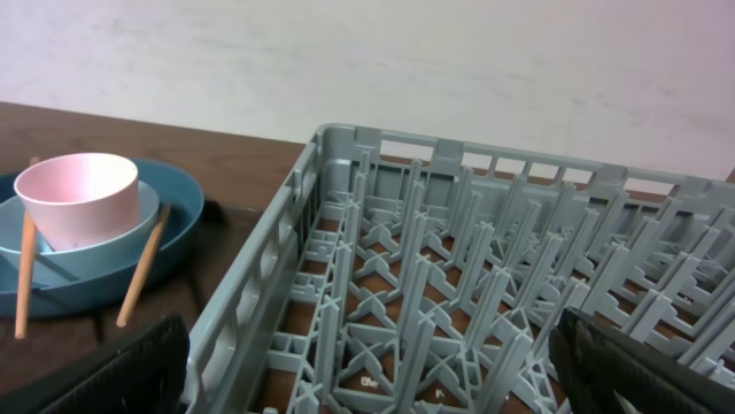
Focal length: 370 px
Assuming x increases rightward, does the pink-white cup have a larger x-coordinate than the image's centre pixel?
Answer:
no
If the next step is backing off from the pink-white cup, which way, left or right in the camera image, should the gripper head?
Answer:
right
